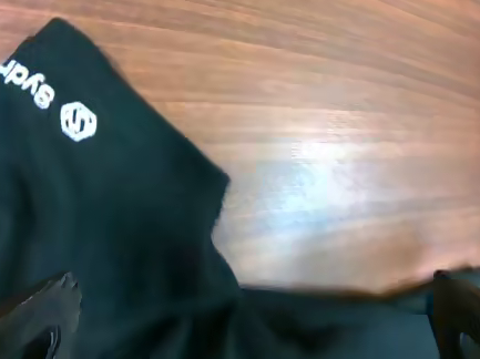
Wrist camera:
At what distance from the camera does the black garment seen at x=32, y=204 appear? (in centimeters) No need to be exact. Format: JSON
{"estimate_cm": 17}
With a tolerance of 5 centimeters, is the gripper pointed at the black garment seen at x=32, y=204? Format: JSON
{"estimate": false}
